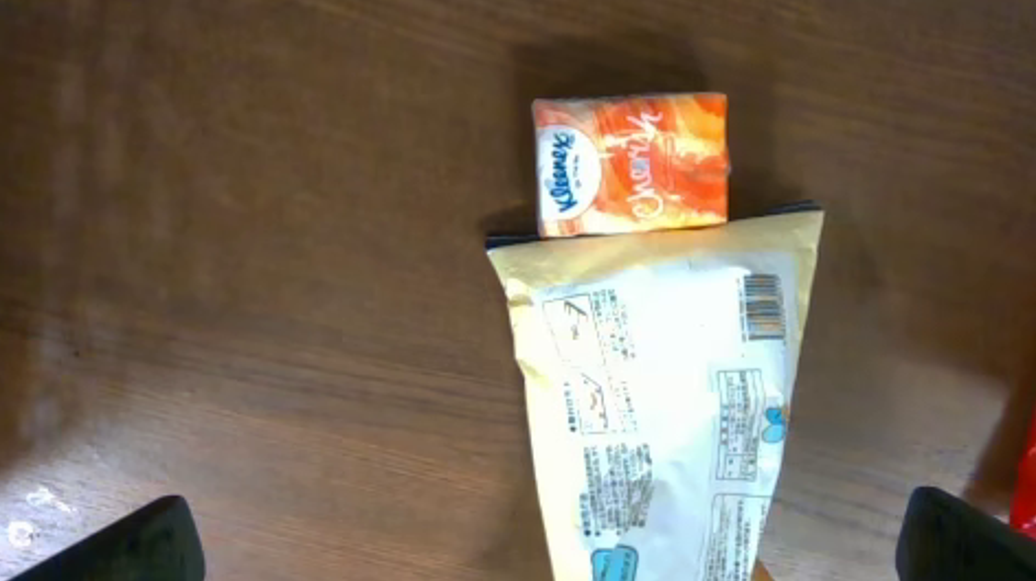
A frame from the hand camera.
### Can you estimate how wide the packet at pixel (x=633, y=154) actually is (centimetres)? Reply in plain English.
That'd be about 5.0 centimeters.

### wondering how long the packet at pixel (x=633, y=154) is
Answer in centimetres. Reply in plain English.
Somewhere around 7.2 centimeters.

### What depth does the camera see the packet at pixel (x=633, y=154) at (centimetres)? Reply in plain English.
I'd say 26.9 centimeters.

